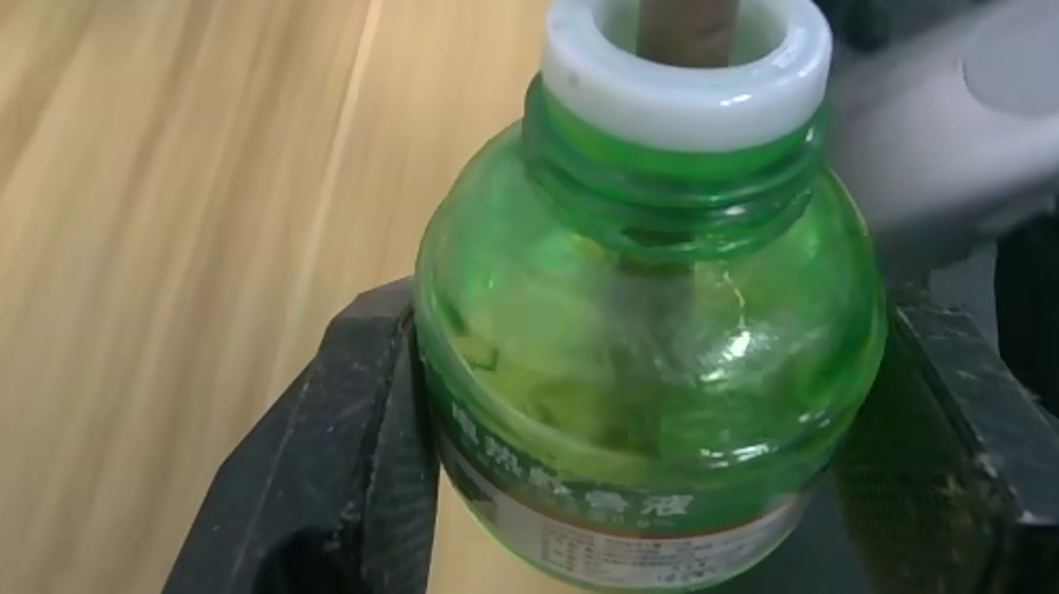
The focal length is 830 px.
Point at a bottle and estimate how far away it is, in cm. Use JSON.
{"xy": [651, 310], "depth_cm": 6.4}
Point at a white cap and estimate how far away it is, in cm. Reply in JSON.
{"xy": [758, 100], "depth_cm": 5.5}
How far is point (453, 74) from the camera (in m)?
0.26
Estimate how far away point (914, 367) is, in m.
0.07
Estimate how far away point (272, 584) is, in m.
0.06
